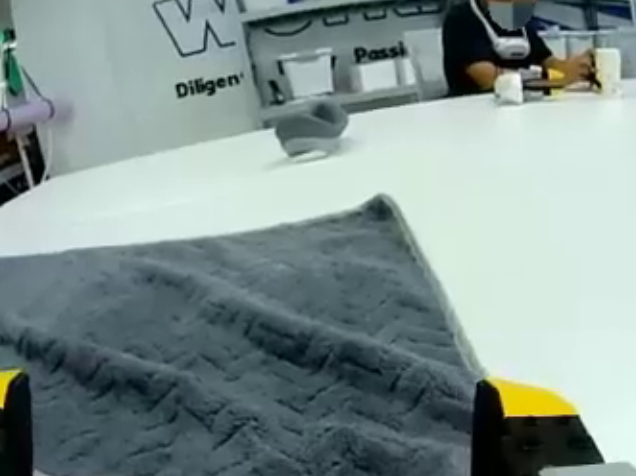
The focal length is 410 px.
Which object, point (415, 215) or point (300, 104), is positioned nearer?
point (415, 215)

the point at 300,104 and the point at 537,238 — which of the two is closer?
the point at 537,238

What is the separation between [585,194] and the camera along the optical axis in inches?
14.82

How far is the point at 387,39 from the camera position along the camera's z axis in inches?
100.98

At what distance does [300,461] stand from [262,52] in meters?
2.724

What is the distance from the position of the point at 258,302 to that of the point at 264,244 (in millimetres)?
112

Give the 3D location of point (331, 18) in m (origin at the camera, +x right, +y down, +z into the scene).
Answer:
(0.133, -1.477, 2.468)

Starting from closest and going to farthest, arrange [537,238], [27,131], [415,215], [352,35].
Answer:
[537,238] < [415,215] < [27,131] < [352,35]

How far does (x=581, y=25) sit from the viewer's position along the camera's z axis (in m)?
2.508

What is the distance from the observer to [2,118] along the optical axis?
1731 mm

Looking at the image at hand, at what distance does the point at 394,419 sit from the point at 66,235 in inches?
22.26

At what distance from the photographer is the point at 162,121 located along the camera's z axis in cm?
263.7

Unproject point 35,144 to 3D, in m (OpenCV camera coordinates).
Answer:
(-2.001, -0.629, 2.332)

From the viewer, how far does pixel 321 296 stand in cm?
28.9

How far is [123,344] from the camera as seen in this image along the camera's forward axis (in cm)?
25.8

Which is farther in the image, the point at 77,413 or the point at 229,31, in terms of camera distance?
the point at 229,31

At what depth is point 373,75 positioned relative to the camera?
2.191 m

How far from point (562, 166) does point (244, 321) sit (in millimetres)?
447

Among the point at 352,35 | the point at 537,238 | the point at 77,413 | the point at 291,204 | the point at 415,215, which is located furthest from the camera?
the point at 352,35

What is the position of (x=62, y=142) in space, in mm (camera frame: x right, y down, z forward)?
(-1821, -655, 2437)

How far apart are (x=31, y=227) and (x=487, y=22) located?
57.73 inches

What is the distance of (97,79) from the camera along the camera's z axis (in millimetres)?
2325

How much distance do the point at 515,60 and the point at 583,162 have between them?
0.938 metres
